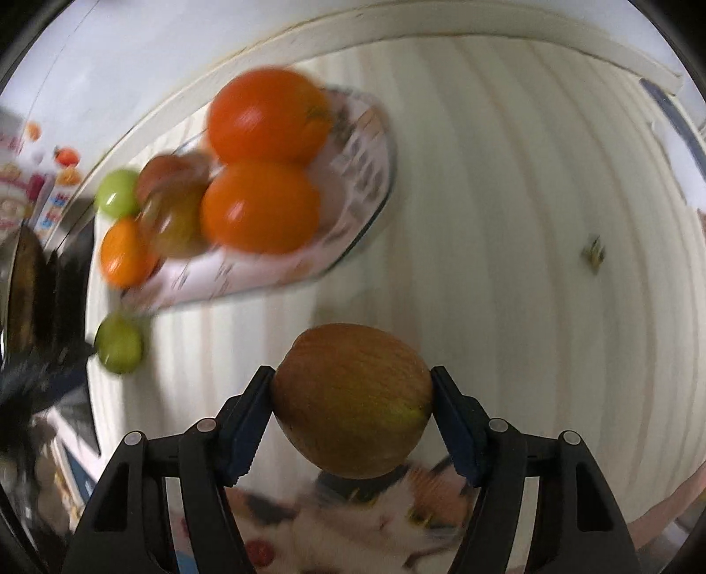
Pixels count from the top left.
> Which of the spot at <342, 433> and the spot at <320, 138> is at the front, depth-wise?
the spot at <342, 433>
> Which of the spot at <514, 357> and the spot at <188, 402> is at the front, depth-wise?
the spot at <514, 357>
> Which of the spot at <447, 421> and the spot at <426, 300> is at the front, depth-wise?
the spot at <447, 421>
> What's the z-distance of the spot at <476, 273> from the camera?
13.7 centimetres
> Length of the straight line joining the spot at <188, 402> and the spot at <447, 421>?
19.8 centimetres
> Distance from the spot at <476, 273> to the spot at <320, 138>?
11.1 centimetres
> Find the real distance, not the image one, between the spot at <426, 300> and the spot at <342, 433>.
8.7 centimetres
